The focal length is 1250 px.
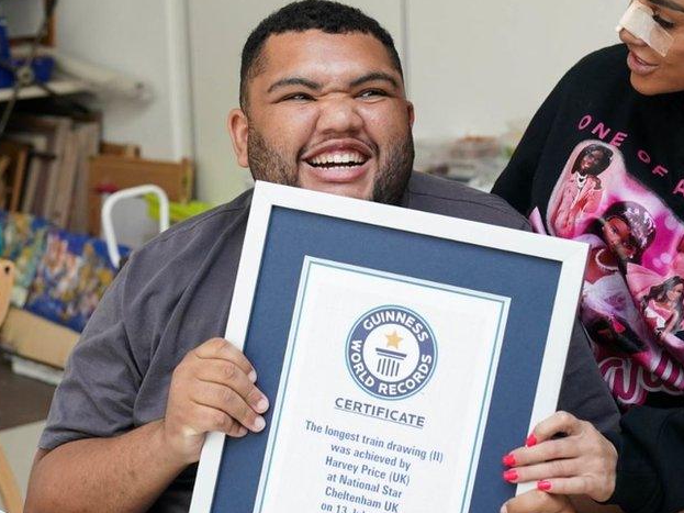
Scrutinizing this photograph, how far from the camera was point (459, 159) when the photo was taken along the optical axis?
433cm

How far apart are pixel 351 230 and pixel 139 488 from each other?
485 mm

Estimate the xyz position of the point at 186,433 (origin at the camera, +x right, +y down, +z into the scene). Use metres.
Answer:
(-0.20, 0.23, 1.61)

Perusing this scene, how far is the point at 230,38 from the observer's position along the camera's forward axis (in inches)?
220

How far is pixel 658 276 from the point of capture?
5.98 ft

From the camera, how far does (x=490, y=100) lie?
14.9 ft

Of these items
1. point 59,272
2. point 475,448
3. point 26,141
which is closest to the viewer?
point 475,448

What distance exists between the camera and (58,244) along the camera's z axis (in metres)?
5.40

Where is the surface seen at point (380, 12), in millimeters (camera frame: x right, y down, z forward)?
(149, -941, 4850)

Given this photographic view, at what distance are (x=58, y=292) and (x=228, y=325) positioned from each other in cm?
386

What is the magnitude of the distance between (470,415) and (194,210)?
4070 mm

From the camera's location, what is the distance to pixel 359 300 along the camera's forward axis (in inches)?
61.7

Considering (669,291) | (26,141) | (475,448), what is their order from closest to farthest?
(475,448) → (669,291) → (26,141)

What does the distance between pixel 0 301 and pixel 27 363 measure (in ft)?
7.09

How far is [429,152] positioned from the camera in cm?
444

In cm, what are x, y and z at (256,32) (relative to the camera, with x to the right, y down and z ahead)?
(-13, -35, 199)

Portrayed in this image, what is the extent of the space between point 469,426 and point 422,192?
595 mm

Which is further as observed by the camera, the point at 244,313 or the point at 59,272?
the point at 59,272

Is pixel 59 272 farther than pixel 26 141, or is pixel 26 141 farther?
pixel 26 141

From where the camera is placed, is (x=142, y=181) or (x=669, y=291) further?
(x=142, y=181)

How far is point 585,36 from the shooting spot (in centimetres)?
418

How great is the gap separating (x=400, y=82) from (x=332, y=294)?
0.49 m

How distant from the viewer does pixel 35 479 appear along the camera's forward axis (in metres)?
1.89
